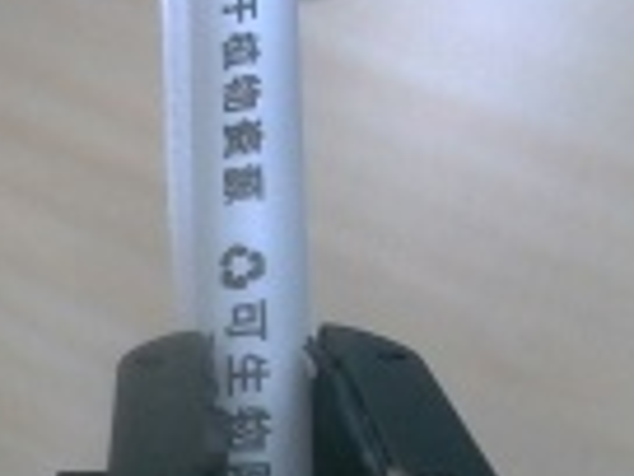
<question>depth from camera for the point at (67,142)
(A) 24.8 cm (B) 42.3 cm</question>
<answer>(A) 24.8 cm</answer>
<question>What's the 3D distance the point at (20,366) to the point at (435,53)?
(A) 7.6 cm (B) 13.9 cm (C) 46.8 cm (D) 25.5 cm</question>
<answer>(B) 13.9 cm</answer>
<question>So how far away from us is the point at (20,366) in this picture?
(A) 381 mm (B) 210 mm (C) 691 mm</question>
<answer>(B) 210 mm</answer>
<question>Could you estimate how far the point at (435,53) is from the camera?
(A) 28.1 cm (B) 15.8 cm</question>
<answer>(A) 28.1 cm</answer>
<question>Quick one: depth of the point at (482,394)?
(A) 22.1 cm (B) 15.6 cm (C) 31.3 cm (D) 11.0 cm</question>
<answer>(A) 22.1 cm</answer>
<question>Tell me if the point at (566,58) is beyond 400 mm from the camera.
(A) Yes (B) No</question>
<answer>(B) No</answer>
